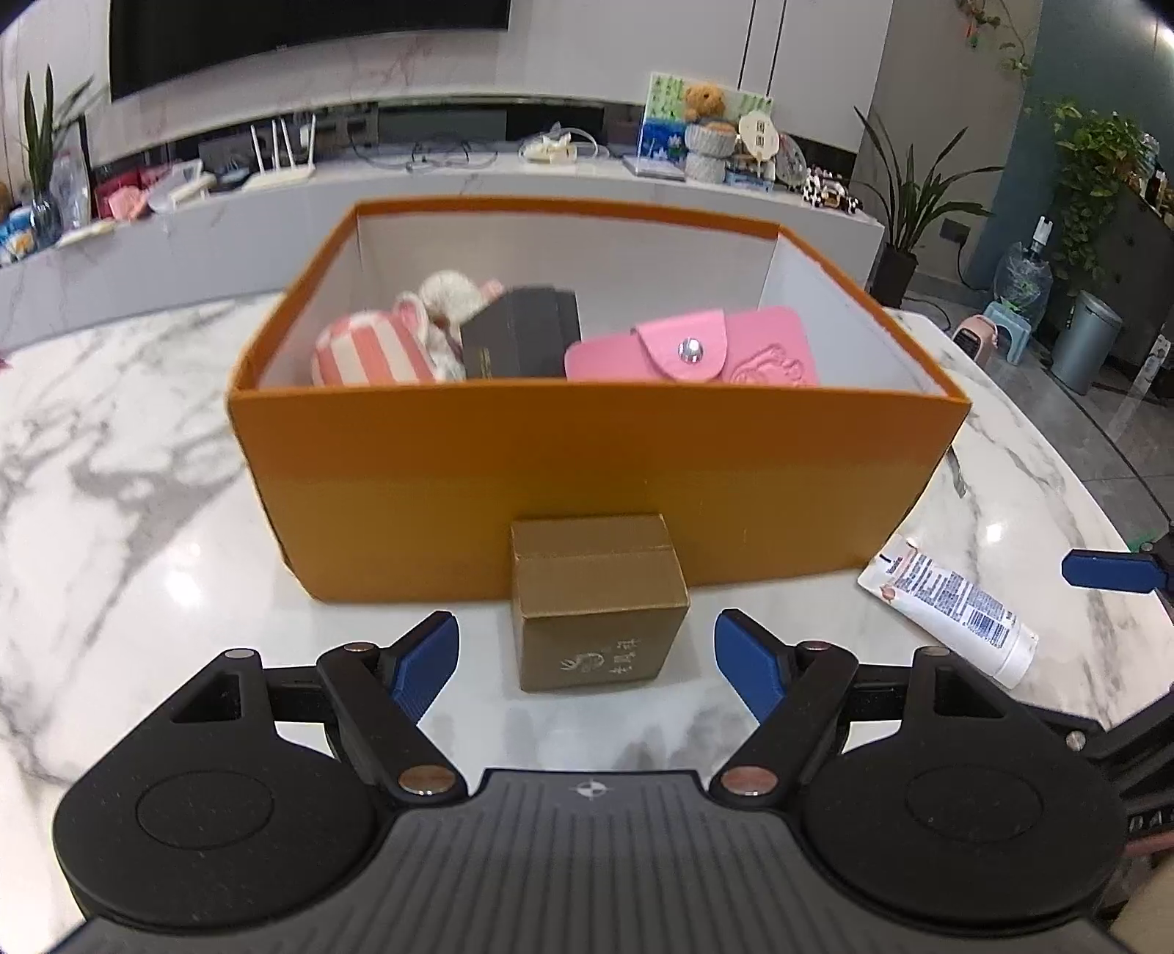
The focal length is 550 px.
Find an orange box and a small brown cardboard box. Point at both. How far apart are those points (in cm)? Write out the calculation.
Orange box: at (393, 492), depth: about 18.1 cm
Small brown cardboard box: at (601, 597), depth: about 18.1 cm
Difference in the image plane: about 8.0 cm
Depth difference = 18.1 - 18.1 = 0.0 cm
Total distance = sqrt(difference in the image plane^2 + depth difference^2) = sqrt(8.0^2 + 0.0^2) = 8.0 cm
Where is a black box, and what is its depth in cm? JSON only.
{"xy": [523, 332], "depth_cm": 21.9}
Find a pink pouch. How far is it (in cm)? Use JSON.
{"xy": [760, 346], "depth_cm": 21.1}
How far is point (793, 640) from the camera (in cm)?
24.1
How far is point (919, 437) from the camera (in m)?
0.204
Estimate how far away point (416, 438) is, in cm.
16.7
